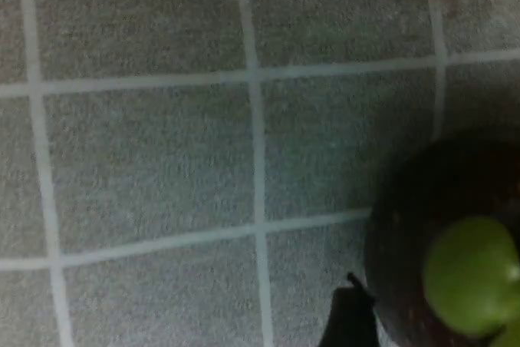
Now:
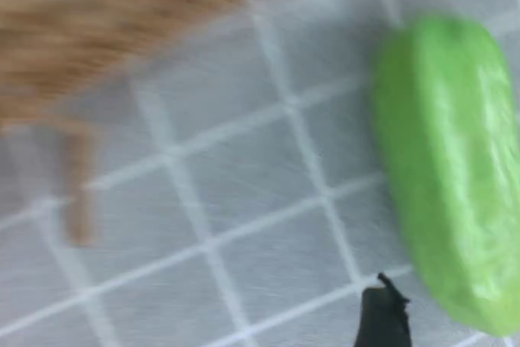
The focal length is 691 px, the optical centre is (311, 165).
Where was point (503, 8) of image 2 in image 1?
out of view
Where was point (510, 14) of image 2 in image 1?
out of view
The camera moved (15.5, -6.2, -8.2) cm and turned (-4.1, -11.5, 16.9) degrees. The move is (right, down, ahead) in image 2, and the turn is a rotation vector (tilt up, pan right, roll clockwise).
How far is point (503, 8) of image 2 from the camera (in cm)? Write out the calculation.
Same point in image 1: out of view, so can't triangulate
Depth ≈ 27.2 cm
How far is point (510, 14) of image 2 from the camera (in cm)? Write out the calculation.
Same point in image 1: out of view, so can't triangulate
Depth ≈ 27.2 cm
